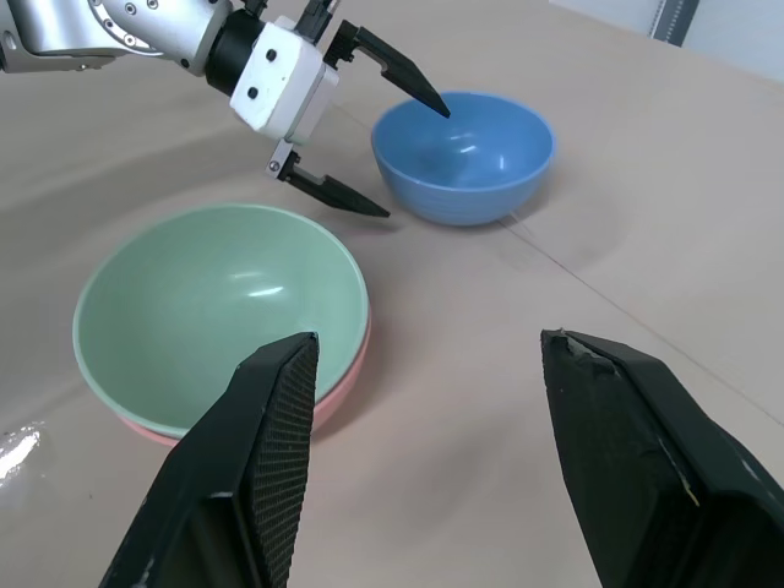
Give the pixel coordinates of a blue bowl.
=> [464, 158]
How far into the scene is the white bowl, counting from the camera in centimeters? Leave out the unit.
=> not in this picture
